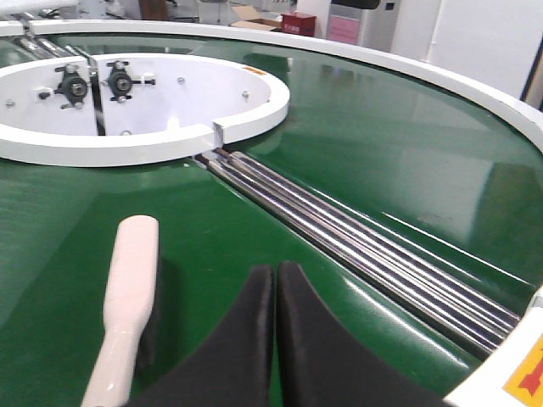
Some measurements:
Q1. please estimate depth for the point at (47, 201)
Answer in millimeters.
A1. It's 537 millimeters away.

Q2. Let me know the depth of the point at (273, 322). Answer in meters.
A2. 0.107 meters.

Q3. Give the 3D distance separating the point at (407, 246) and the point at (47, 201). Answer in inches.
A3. It comes to 17.9 inches.

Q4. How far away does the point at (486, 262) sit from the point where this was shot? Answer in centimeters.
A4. Around 49.6 centimeters.

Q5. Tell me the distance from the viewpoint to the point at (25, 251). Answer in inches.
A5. Looks like 17.8 inches.

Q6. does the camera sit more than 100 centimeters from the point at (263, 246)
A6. No

